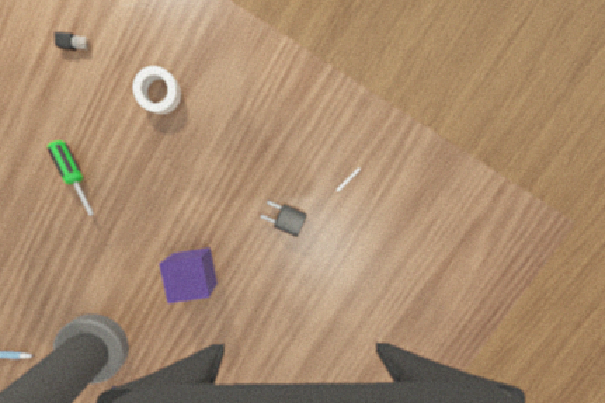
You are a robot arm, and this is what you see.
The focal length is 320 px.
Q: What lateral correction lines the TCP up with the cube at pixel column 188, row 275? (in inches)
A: left by 4.4
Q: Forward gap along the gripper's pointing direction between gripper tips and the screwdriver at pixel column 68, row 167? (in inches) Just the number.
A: 10.1
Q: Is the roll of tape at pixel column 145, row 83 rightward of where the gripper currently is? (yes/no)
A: No
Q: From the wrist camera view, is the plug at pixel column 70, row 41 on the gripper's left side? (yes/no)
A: Yes
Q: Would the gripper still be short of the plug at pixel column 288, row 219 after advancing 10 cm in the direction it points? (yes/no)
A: Yes
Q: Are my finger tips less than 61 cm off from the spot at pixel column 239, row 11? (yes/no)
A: Yes
